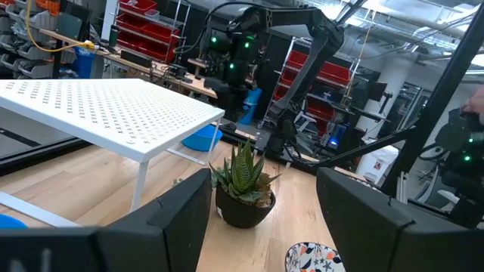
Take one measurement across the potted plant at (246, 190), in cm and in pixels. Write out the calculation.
Physical size ≈ 10.4 cm
Edges: (224, 163), (266, 214)
Size in the image = √((266 − 224)² + (214 − 163)²) = 66 px
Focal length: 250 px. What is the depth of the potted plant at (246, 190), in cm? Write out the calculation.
Depth = focal length × physical size ÷ size in the image = 250 × 10.4 ÷ 66 = 39.4 cm
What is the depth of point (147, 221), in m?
0.060
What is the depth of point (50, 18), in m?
2.245
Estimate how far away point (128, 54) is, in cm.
220.9
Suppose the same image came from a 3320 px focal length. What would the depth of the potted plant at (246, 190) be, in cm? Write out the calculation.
Depth = focal length × physical size ÷ size in the image = 3320 × 10.4 ÷ 66 = 523.2 cm
